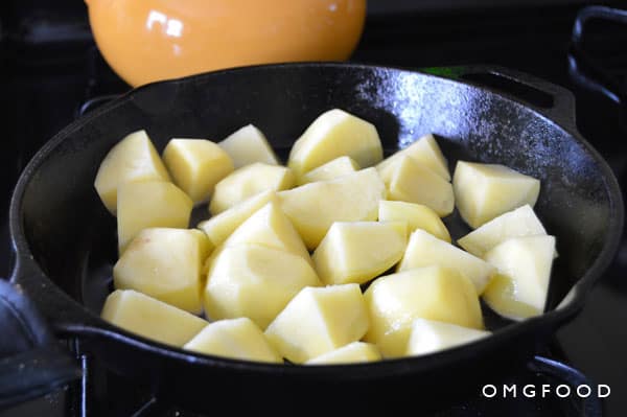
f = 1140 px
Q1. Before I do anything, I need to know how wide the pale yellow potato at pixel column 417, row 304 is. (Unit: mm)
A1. 45

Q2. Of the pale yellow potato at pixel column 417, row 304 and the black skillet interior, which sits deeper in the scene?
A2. black skillet interior

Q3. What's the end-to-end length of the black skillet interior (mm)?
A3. 286

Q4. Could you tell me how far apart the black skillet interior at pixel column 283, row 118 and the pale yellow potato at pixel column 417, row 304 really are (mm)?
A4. 184

